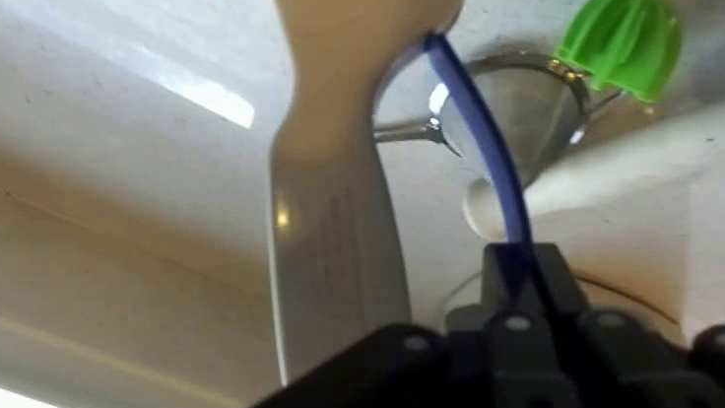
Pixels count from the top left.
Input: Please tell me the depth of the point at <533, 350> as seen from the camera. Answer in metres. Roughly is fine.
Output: 0.11 metres
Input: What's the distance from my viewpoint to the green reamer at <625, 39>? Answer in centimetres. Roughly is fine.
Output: 35 centimetres
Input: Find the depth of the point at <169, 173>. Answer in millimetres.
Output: 586 millimetres
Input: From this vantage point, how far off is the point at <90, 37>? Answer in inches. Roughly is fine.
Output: 19 inches
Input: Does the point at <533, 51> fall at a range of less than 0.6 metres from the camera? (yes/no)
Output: Yes
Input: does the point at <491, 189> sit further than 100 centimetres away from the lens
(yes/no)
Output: No
